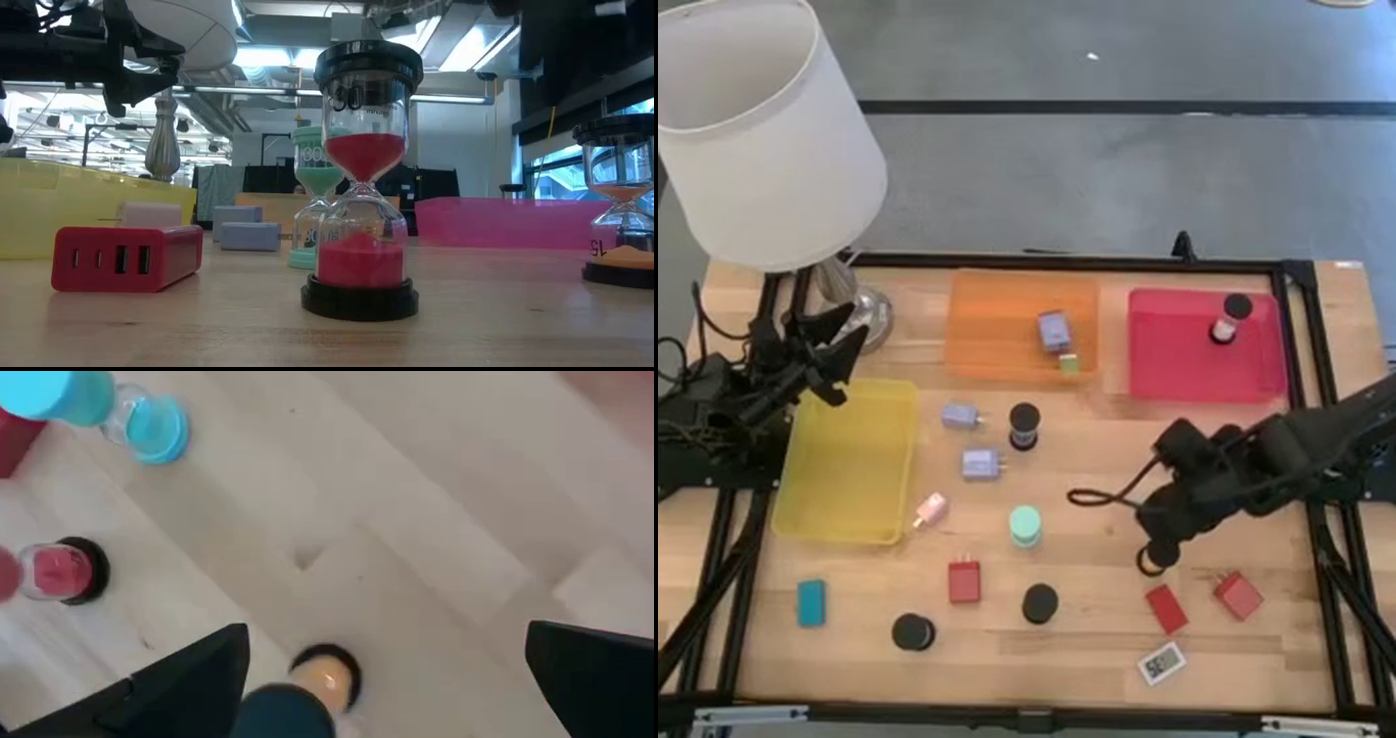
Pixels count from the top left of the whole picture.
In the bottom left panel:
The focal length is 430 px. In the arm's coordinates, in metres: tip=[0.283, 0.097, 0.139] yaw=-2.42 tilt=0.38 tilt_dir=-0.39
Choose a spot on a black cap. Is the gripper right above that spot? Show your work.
Black cap: at (279, 737)
Spot straight below the gripper: (414, 594)
Gap right in the image ≈ -0.049 m
Gap up in the image ≈ -0.050 m
Image right, in the arm's axes = (cos(yaw), sin(yaw)) = (cos(-2.42), sin(-2.42)) = (-0.751, -0.661)
Image up, in the arm's axes = (-sin(yaw), cos(yaw)) = (0.661, -0.751)
Move = gap right · image right + gap up · image up = -0.049 · (-0.751, -0.661) + (-0.050) · (0.661, -0.751) = (0.004, 0.070) m
Goal = tip + move = (0.283, 0.097) + (0.004, 0.070) = (0.287, 0.167) m
Length of the move = √(0.004² + 0.070²) = 0.070 m
Lined up (within 0.02 m)? 0.070 ≥ 0.02, so no
